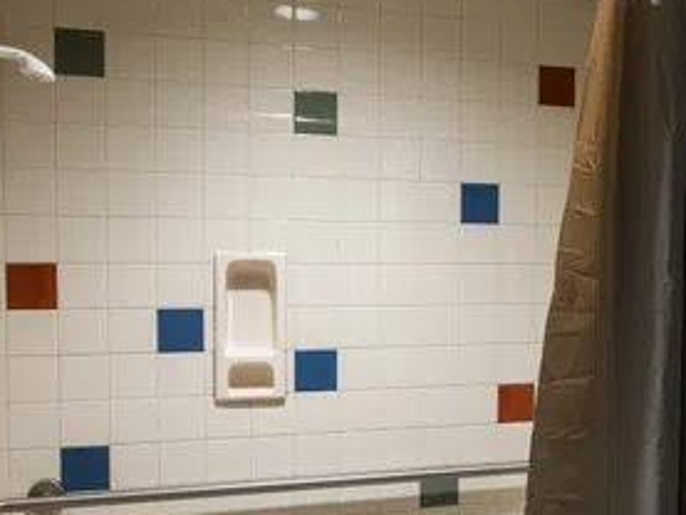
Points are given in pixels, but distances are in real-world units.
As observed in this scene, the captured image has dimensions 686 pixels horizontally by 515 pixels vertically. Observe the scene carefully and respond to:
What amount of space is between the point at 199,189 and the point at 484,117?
26.5 inches

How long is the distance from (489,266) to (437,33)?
557mm

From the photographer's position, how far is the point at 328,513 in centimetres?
163

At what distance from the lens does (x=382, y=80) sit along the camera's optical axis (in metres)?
1.64

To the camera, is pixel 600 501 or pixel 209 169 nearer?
pixel 600 501

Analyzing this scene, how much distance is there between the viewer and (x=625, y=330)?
35.0 inches

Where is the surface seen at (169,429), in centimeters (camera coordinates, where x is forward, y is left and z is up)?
(158, 36, -38)

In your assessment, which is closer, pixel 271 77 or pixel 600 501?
pixel 600 501

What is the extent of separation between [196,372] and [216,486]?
0.25 meters

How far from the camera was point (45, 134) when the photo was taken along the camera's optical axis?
1568 mm

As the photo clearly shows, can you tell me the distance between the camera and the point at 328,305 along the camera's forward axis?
1.62 metres

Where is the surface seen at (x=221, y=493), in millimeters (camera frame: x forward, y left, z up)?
(1556, 246, -516)

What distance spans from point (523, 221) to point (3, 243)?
44.6 inches

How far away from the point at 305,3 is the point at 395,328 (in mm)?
751

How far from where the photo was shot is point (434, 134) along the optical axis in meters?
1.66

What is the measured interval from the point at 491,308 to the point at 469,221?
0.71 ft

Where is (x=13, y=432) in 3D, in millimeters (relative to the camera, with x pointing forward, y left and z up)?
(1562, 659, -368)

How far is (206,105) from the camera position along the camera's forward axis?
1.60 meters

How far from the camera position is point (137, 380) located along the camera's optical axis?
1582 millimetres

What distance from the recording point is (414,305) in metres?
1.66

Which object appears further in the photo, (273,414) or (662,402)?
(273,414)
